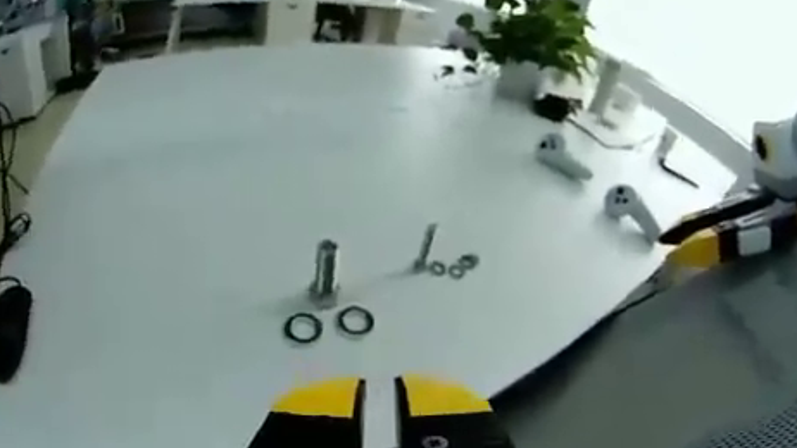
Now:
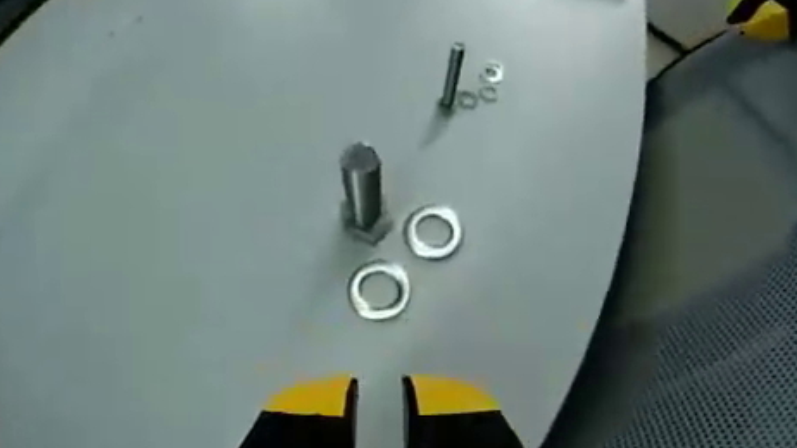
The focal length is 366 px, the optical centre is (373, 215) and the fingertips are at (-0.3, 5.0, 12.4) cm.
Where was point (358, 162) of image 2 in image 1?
[325, 245]
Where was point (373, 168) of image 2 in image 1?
[331, 253]
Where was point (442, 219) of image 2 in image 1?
[368, 315]
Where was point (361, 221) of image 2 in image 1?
[318, 290]
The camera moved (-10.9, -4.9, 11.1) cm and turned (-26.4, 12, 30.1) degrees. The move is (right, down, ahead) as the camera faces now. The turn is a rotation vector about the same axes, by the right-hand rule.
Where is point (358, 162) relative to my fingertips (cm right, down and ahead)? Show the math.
Match in image 1: (325, 245)
Lens distortion: small
Corrected for the turn = (325, 245) rotated by (26.4, -12, -30.1) degrees = (218, 119)
Parallax in x = 218 − 358 = -140 px
Pixels from centre = 218 − 373 = -155 px
Depth = (focal length × move right − pixels from centre × move ahead) / parallax = (366 × (-10.9) − (-155) × 11.1) / (-140) = (-3989.4 − (-1720.5)) / (-140) = -2268.9 / (-140) = 16.2 cm
Right of the camera = (x − centre x) × depth / focal length = (358 − 373) × 16.2 / 366 = -0.7 cm
Down from the camera = (y − centre y) × depth / focal length = (162 − 215) × 16.2 / 366 = -2.3 cm
From the fingertips = (right, down, depth) − fingertips = (-0.7, -2.3, 16.2) − (-0.3, 5.0, 12.4) = (-0.4, -7.3, 3.8) cm
Between the fingers? no
